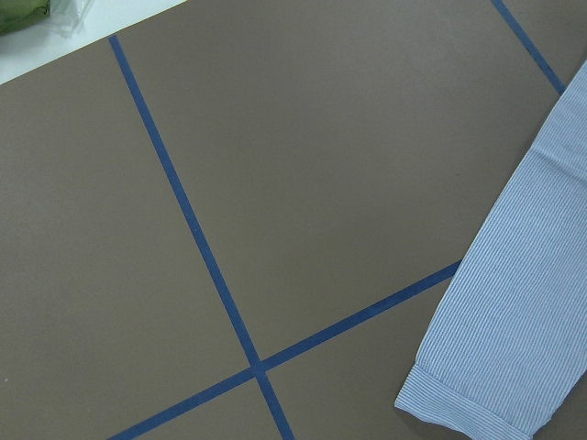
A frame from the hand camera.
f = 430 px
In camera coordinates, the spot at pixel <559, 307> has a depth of 0.39 meters.
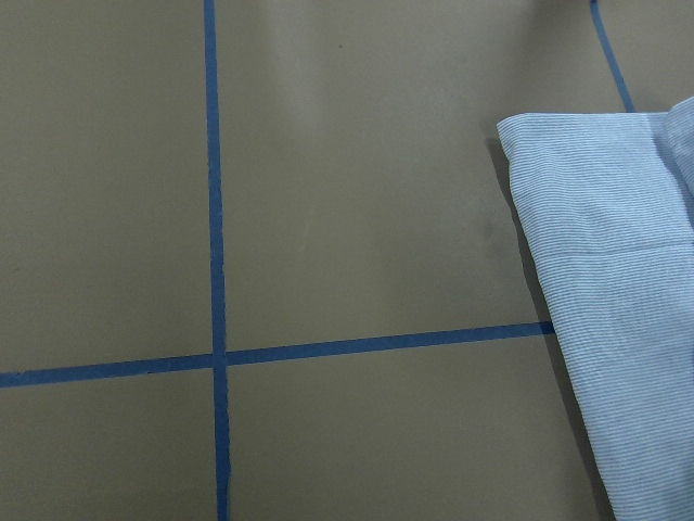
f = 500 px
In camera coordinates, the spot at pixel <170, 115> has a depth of 0.43 meters.
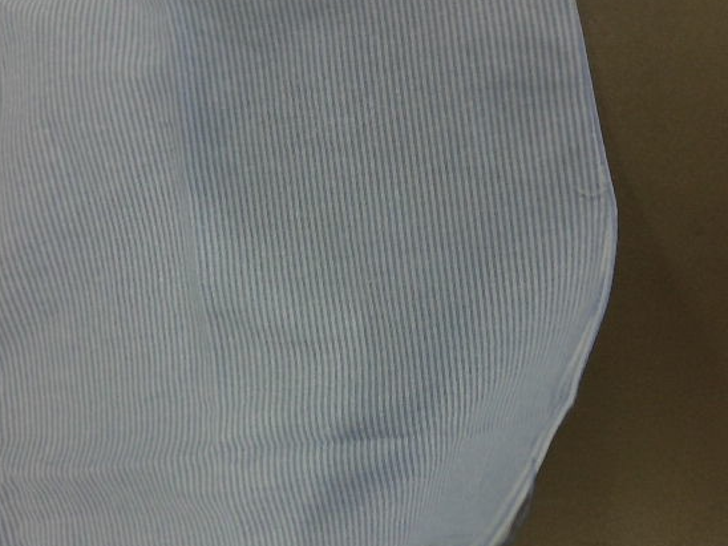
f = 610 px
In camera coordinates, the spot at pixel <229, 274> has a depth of 0.23 meters.
